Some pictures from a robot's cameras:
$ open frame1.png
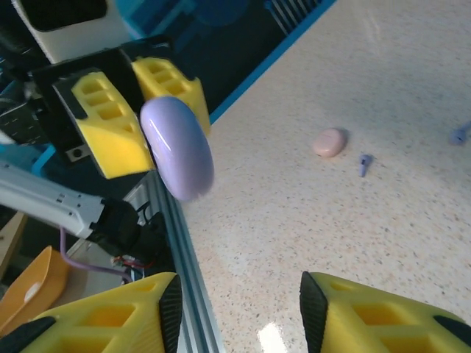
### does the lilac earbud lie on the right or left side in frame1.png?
right

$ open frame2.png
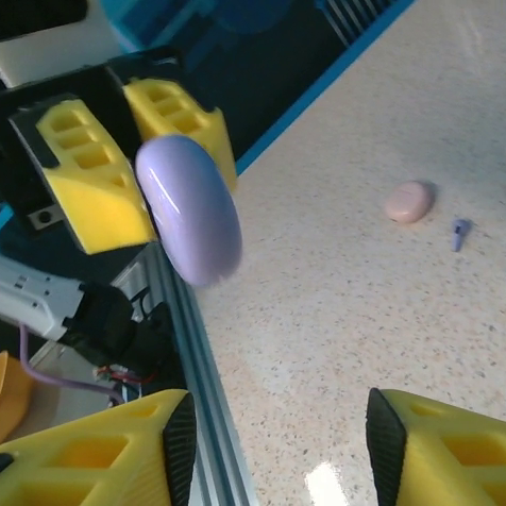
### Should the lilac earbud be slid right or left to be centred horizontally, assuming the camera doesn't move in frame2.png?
left

